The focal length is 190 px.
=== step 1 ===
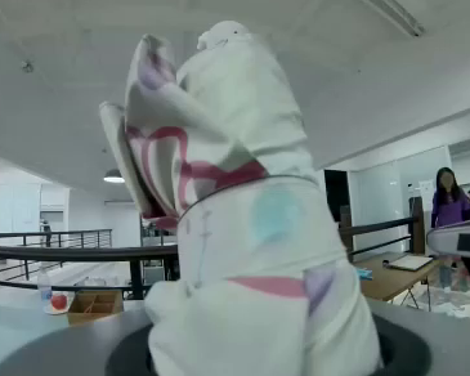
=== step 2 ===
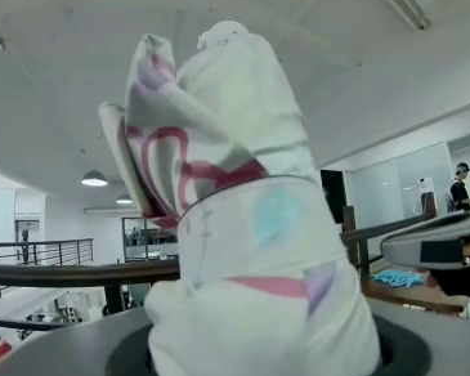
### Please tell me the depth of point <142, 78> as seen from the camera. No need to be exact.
0.1 meters

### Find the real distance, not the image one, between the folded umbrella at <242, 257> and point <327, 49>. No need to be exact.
3.6 meters

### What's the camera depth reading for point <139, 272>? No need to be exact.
0.7 meters

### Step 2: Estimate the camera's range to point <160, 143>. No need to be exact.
0.1 meters

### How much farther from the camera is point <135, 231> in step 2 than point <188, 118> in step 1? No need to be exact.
6.6 meters

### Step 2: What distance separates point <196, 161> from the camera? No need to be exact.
0.1 meters

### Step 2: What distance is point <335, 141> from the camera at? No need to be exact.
3.2 meters

